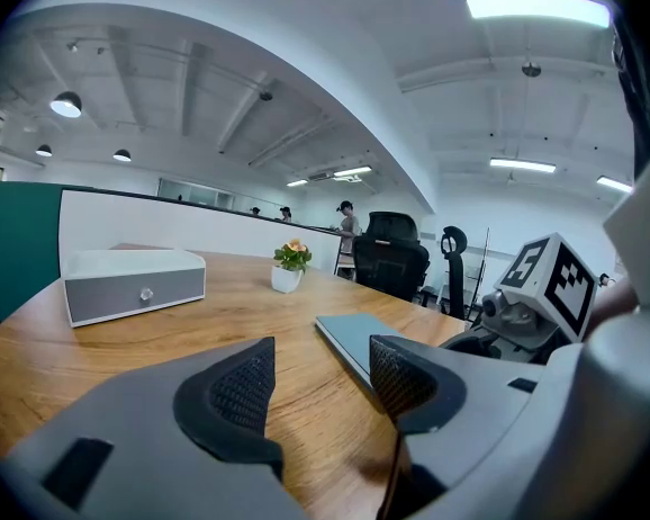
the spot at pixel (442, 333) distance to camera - 0.37 m
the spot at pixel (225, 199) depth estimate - 4.84 m
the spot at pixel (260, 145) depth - 4.24 m
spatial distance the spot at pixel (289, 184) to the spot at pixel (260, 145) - 1.73 m
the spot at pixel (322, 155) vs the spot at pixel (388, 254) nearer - The spot at pixel (388, 254)
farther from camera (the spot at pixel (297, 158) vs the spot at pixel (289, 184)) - The spot at pixel (289, 184)
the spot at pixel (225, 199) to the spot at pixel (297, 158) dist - 2.67 m
